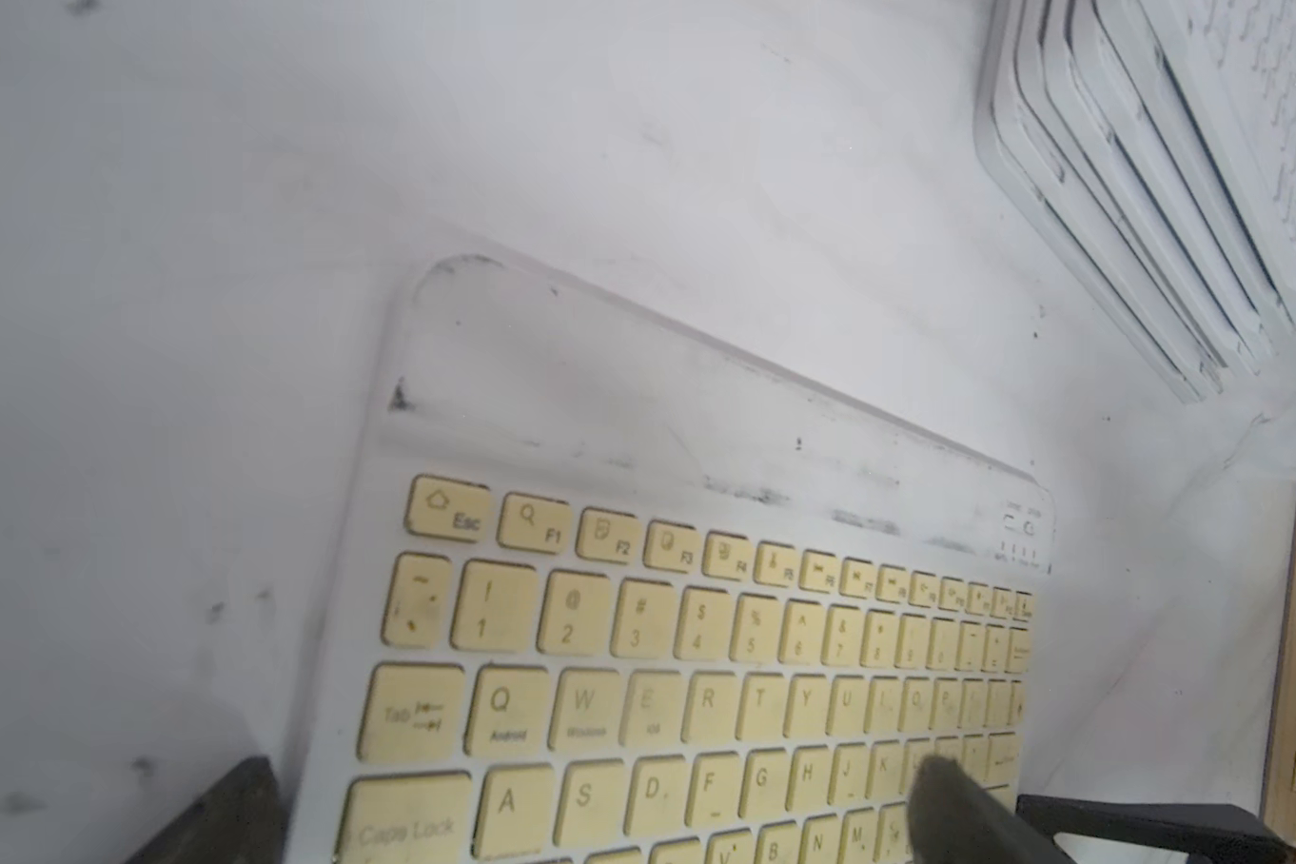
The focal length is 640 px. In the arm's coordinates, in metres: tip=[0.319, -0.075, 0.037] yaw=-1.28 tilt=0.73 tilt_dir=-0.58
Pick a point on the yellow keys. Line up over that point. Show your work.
Yellow keys: at (710, 709)
Going straight down, the gripper lands at: (520, 728)
Gap right in the picture ≈ 0.047 m
Gap up in the picture ≈ -0.008 m (measured in the arm's xy plane; from this camera angle, the point appears above the landing spot)
Picture right, in the arm's axes = (cos(yaw), sin(yaw)) = (cos(-1.28), sin(-1.28)) = (0.287, -0.958)
Picture up, in the arm's axes = (-sin(yaw), cos(yaw)) = (0.958, 0.287)
Move = gap right × picture right + gap up × picture up = 0.047 × (0.287, -0.958) + (-0.008) × (0.958, 0.287) = (0.006, -0.047) m
Goal = tip + move = (0.319, -0.075) + (0.006, -0.047) = (0.325, -0.122) m
Distance to move = √(0.006² + (-0.047)²) = 0.047 m
Lined up already (within 0.02 m)? 0.047 ≥ 0.02, so no
